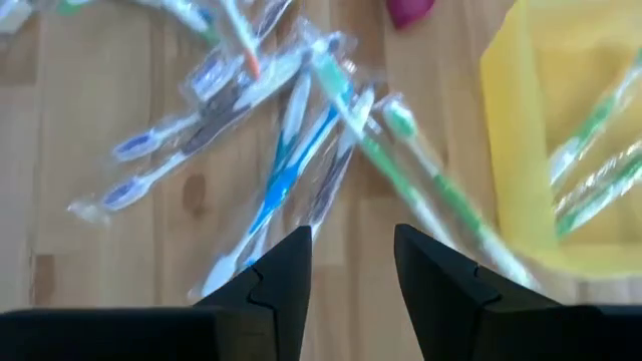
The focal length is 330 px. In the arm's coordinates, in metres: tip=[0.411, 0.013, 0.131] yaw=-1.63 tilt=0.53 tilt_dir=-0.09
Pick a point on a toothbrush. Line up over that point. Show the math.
Toothbrush: pixel (569, 151)
Going straight down, the gripper lands at: (338, 236)
Error right in the picture ≈ 0.180 m
Error up in the picture ≈ 0.064 m
Picture right, in the arm's axes = (cos(yaw), sin(yaw)) = (cos(-1.63), sin(-1.63)) = (-0.059, -0.998)
Picture up, in the arm's axes = (-sin(yaw), cos(yaw)) = (0.998, -0.059)
Move = error right × picture right + error up × picture up = 0.180 × (-0.059, -0.998) + 0.064 × (0.998, -0.059) = (0.053, -0.183) m
Target = tip + move = (0.411, 0.013) + (0.053, -0.183) = (0.464, -0.170) m
Length of the move = √(0.053² + (-0.183)²) = 0.191 m
Lined up already (within 0.02 m)? 0.191 ≥ 0.02, so no
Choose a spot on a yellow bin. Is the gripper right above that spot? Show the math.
Yellow bin: pixel (565, 45)
Going straight down, the gripper lands at: (338, 236)
Error right in the picture ≈ 0.188 m
Error up in the picture ≈ 0.154 m
Picture right, in the arm's axes = (cos(yaw), sin(yaw)) = (cos(-1.63), sin(-1.63)) = (-0.059, -0.998)
Picture up, in the arm's axes = (-sin(yaw), cos(yaw)) = (0.998, -0.059)
Move = error right × picture right + error up × picture up = 0.188 × (-0.059, -0.998) + 0.154 × (0.998, -0.059) = (0.143, -0.197) m
Target = tip + move = (0.411, 0.013) + (0.143, -0.197) = (0.554, -0.184) m
Length of the move = √(0.143² + (-0.197)²) = 0.243 m
Lined up (within 0.02 m)? 0.243 ≥ 0.02, so no
